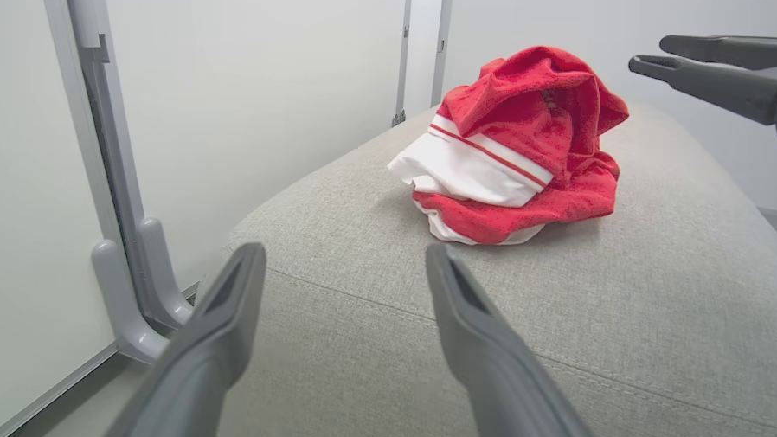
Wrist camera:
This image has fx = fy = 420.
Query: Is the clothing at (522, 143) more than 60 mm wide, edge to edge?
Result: yes
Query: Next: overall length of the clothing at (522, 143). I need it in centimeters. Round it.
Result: approximately 18 cm
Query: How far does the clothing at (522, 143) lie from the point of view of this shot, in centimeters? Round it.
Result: approximately 32 cm
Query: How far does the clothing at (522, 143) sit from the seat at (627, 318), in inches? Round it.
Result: approximately 6 in
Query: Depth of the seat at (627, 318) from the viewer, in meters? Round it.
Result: approximately 0.28 m
